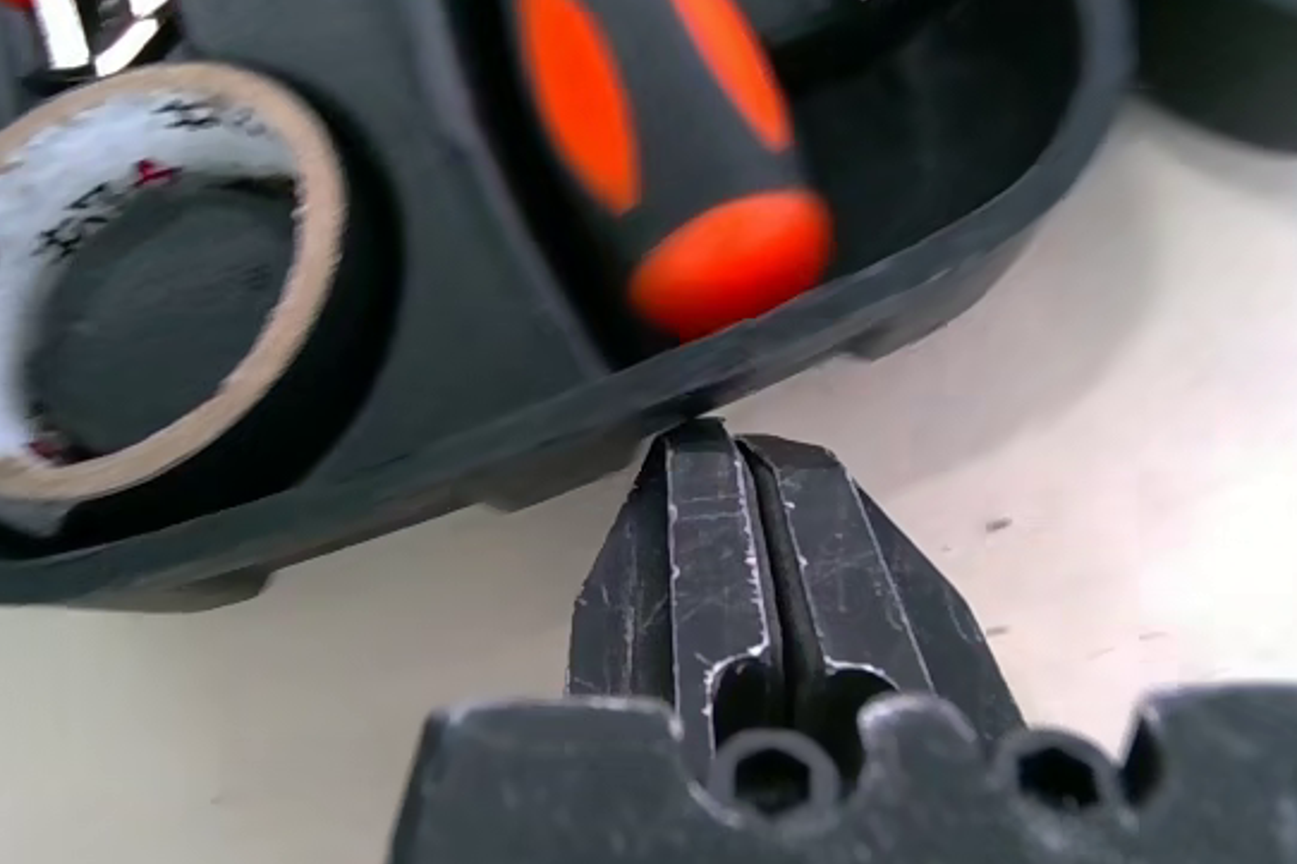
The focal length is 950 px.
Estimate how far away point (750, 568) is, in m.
0.07
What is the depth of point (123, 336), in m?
0.11
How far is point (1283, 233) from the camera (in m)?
0.11
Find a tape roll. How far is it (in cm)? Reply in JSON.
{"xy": [39, 192], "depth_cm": 10.9}
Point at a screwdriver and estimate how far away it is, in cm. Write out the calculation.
Position in the image: (644, 68)
Edge pixels: (539, 118), (750, 27)
Size in the image = sqrt((750 - 539)^2 + (118 - 27)^2) = 230 px
Real size ≈ 2.5 cm
Distance from the camera = focal length * real size / size in the image = 950 * 2.5 / 230 = 10.3 cm
